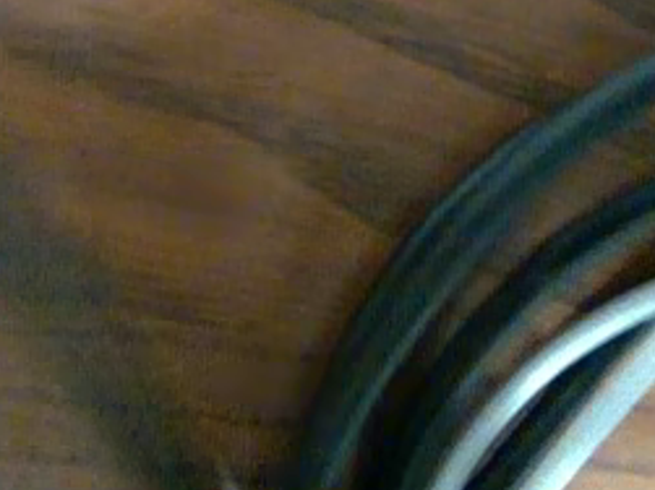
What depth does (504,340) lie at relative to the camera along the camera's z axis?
9.7 centimetres

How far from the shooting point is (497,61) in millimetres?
91

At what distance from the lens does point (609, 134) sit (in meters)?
0.10

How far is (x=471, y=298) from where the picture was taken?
9.7 cm

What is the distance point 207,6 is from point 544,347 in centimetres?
5.3

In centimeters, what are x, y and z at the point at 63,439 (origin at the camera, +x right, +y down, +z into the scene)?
(-2.8, 2.1, 8.8)

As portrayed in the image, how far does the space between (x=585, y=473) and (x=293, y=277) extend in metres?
0.05

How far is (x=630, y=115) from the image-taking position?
0.10 m

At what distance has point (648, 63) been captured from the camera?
0.10 meters

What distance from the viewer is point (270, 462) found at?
0.10 meters

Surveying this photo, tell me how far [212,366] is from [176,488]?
1.5 centimetres

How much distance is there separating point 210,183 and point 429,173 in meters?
0.02

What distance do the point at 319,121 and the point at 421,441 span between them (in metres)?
0.04

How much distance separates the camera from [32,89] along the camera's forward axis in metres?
0.08

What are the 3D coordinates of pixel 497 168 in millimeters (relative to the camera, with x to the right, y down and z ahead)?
(18, -8, 93)

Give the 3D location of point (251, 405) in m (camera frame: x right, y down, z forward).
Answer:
(-0.009, 0.018, 0.093)

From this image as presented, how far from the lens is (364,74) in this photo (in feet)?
0.29

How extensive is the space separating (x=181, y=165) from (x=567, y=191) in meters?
0.04
